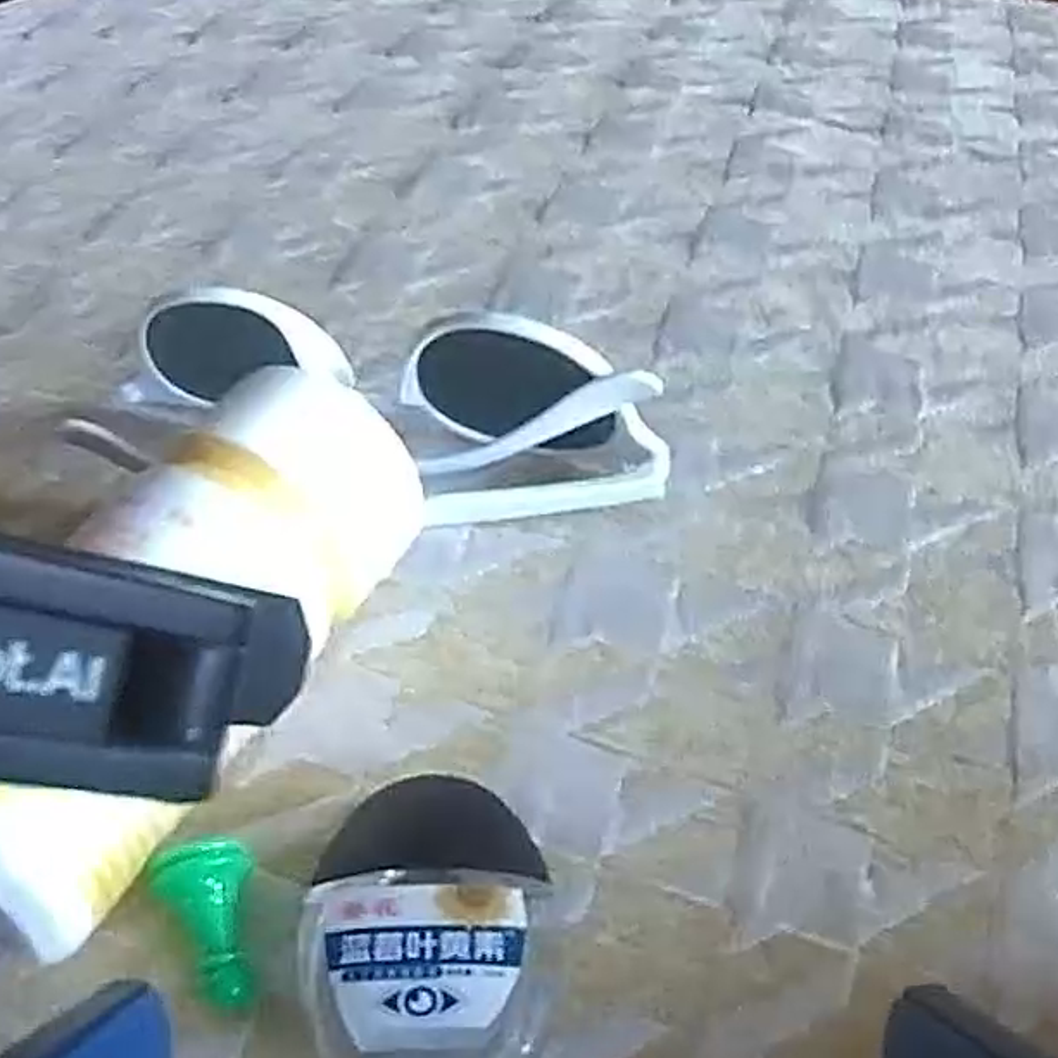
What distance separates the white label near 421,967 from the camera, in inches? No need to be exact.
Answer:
7 in.
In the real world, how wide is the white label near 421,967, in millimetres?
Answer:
28 mm.
